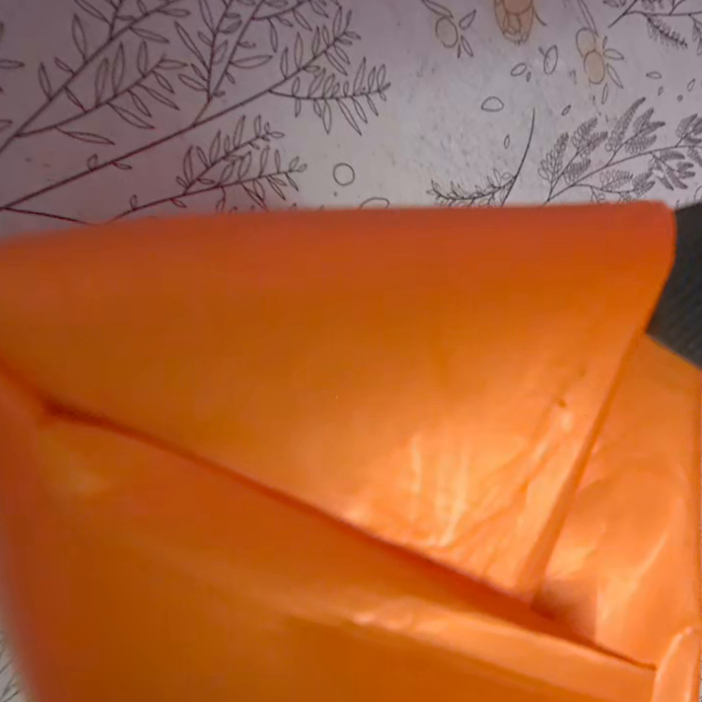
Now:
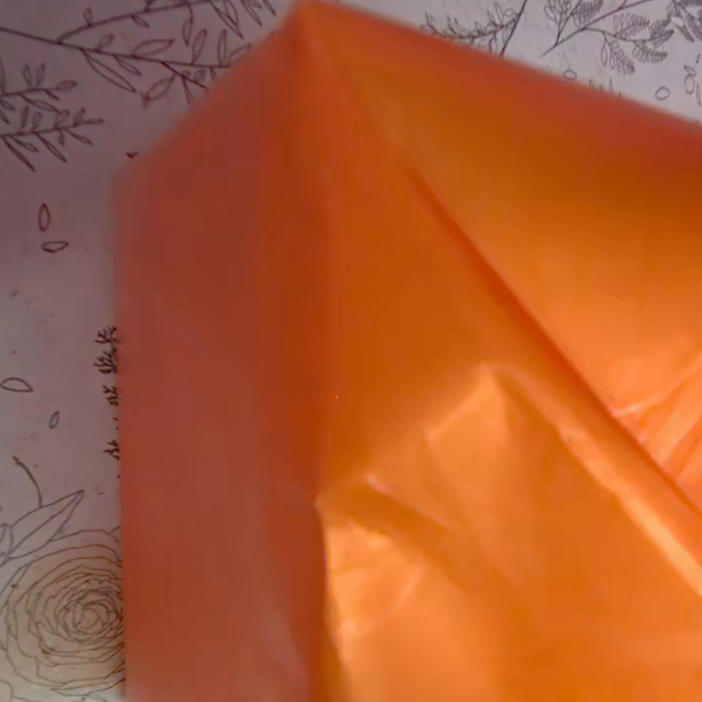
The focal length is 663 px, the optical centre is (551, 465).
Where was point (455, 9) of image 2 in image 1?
[458, 176]
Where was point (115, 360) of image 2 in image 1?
hidden
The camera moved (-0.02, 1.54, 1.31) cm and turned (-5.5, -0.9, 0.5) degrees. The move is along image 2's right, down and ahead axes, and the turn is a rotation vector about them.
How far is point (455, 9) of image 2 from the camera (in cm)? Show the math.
Same point in image 1: (458, 176)
Lens distortion: small, but non-square pixels can throw off triangulation
Depth ≈ 18.7 cm
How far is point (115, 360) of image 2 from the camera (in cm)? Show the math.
Same point in image 1: hidden, so can't triangulate
Depth ≈ 15.2 cm
